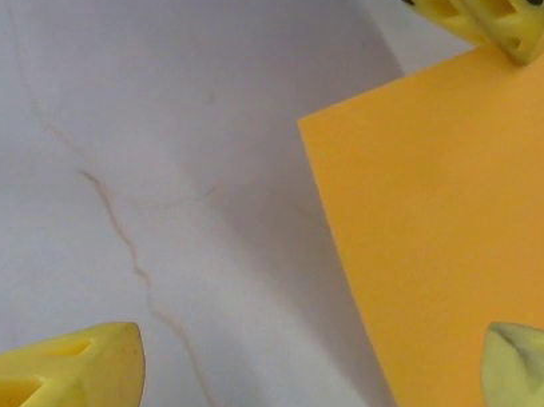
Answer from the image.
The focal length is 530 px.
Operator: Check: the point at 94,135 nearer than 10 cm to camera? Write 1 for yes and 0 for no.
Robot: 0
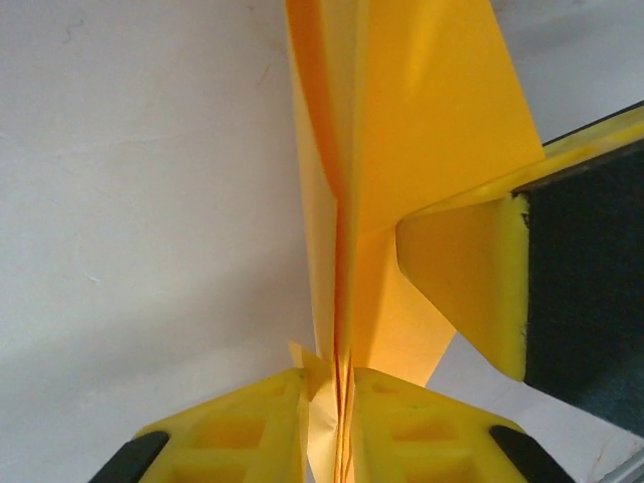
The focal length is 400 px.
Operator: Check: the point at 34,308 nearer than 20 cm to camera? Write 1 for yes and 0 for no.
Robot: 1
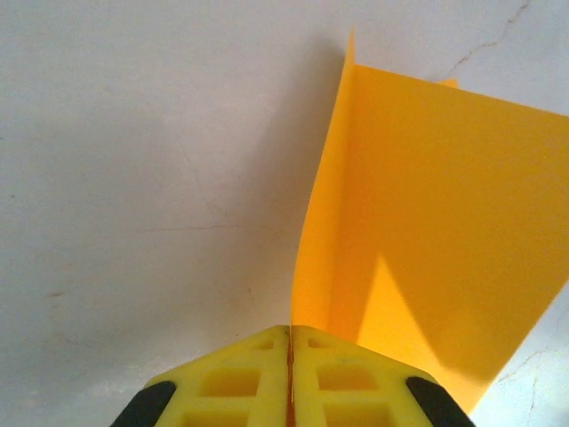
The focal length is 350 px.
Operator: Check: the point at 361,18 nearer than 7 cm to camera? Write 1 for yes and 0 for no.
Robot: 0
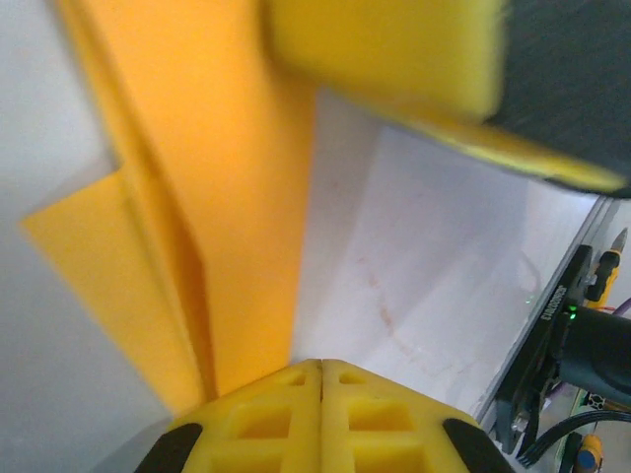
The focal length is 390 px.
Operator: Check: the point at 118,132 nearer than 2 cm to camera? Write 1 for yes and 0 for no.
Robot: 0
